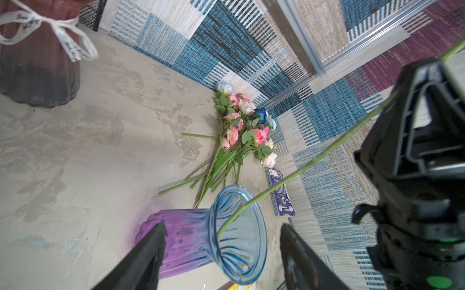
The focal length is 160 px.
Prompt: you're the gripper. is the white ribbon located at (x=36, y=20) less than 0.1 m from your fingertips? Yes or no?
Response: no

Prompt: How much do I need to move up or down, in my own frame, to center the gripper on the reddish vase located at (x=39, y=74)? No need to be exact.
Response: up by 0.06 m

Prompt: Based on this wrist cam shot, is the reddish vase located at (x=39, y=74) left of where the TCP is now? Yes or no?
Response: yes

Prompt: If the end effector travels 0.1 m straight along where it's pointed, does it stop short of the reddish vase located at (x=39, y=74)? Yes or no?
Response: yes

